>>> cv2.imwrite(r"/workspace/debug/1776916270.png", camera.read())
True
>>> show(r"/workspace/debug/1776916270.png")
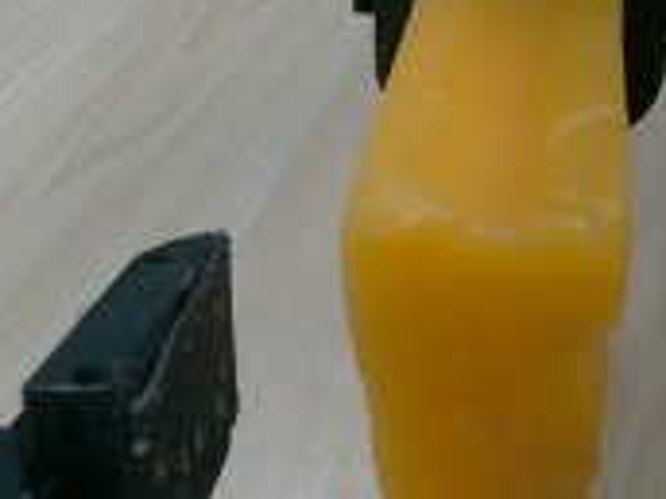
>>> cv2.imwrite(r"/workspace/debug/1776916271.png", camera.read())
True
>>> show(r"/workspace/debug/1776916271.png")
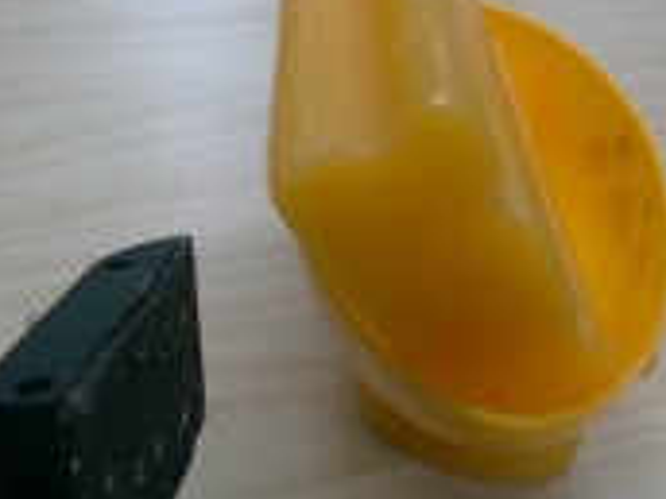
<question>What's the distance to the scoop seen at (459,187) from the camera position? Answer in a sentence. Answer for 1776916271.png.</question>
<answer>The depth of the scoop seen at (459,187) is 10.6 centimetres.</answer>
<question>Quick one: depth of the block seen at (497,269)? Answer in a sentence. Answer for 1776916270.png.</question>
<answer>The block seen at (497,269) has a depth from the camera of 9.2 centimetres.</answer>
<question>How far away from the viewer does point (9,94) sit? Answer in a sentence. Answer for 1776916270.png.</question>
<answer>Point (9,94) appears at a camera distance of 32.0 centimetres.</answer>
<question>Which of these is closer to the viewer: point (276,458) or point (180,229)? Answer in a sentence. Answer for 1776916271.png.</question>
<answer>Measured from the camera, the closer of point (276,458) and point (180,229) is point (276,458).</answer>
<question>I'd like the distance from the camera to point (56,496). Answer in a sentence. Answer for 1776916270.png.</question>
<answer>Point (56,496) sits 7.2 centimetres from the camera.</answer>
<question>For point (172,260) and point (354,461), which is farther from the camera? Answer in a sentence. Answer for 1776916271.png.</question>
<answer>Between point (172,260) and point (354,461), the one lying at greater depth is point (354,461).</answer>
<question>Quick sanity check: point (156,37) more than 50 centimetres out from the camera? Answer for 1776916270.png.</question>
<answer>No</answer>
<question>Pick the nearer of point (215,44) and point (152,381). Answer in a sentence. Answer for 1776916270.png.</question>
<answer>Weighing point (215,44) against point (152,381) for camera distance, the nearer is point (152,381).</answer>
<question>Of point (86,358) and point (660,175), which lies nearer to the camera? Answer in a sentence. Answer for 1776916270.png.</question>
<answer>Of the two, point (86,358) and point (660,175), the one nearest the camera is point (86,358).</answer>
